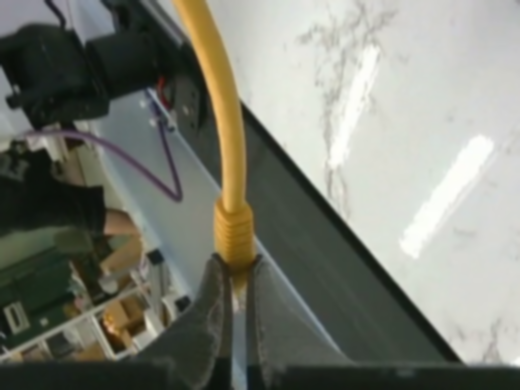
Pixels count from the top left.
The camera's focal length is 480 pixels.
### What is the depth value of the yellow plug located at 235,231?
5.1 inches.

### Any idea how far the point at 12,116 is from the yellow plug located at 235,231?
13.9 inches.

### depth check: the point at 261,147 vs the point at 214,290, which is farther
The point at 261,147.

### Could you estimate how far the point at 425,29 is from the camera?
8.8 inches.

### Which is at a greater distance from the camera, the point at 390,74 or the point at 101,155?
The point at 101,155.

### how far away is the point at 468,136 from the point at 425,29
2.1 inches.

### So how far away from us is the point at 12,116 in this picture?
16.1 inches.

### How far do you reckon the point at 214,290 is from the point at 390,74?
7.0 inches.

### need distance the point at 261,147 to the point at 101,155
26.6 inches.

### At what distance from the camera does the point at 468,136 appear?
8.9 inches.

